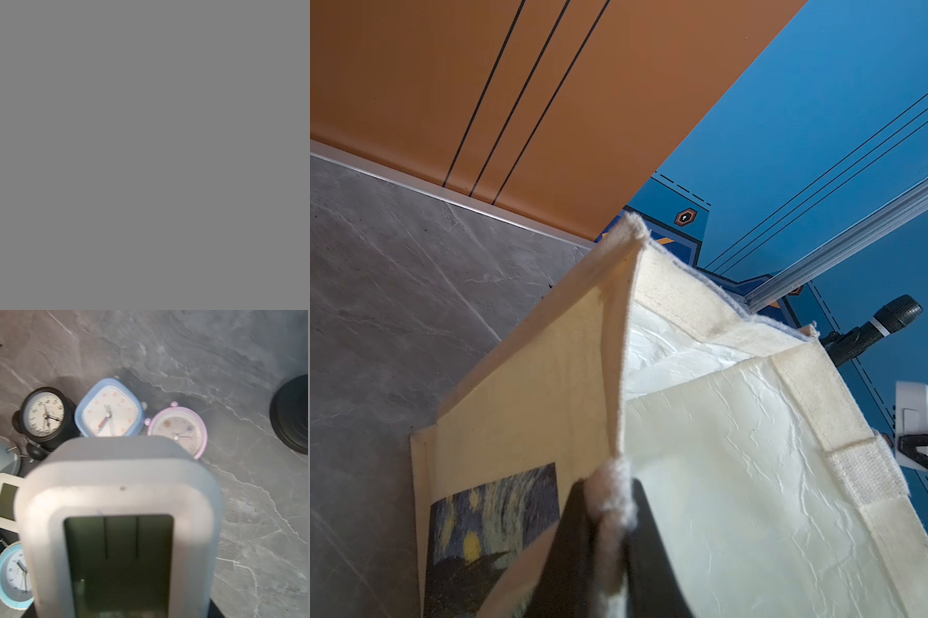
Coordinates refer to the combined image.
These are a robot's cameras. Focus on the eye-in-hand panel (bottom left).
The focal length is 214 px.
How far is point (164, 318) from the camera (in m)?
0.375
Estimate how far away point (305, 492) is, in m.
0.305
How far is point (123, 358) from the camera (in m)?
0.373
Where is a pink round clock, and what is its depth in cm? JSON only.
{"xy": [178, 432], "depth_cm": 31.7}
